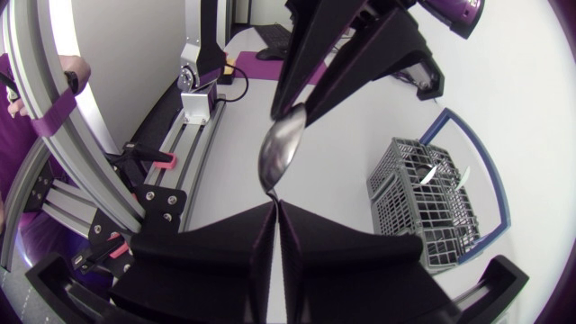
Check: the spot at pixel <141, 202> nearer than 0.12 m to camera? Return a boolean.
False
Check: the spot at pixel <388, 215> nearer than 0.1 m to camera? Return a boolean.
False
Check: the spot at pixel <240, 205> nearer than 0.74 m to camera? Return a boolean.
True
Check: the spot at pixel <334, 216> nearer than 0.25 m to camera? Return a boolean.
False
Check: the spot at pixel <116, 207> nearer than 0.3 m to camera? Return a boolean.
True
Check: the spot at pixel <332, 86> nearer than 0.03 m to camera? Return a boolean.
False
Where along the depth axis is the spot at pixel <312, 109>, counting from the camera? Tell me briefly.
Approximately 0.073 m.
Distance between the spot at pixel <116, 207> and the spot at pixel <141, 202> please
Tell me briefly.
Best guess: 0.118 m.
